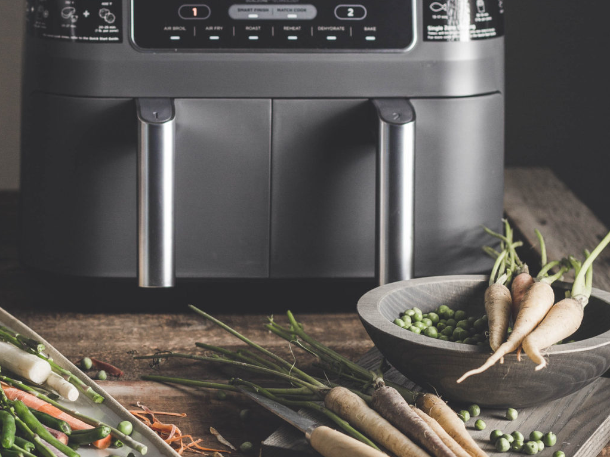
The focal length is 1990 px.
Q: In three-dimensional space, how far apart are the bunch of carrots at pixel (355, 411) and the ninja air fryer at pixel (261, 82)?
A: Approximately 1.3 feet.
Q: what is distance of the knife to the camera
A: Approximately 4.5 feet.
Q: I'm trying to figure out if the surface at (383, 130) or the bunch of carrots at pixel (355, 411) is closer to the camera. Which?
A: The bunch of carrots at pixel (355, 411).
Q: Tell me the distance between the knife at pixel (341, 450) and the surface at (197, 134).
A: Approximately 1.4 feet.
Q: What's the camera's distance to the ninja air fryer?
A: Approximately 5.6 feet.
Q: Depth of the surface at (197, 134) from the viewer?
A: Approximately 5.6 feet.
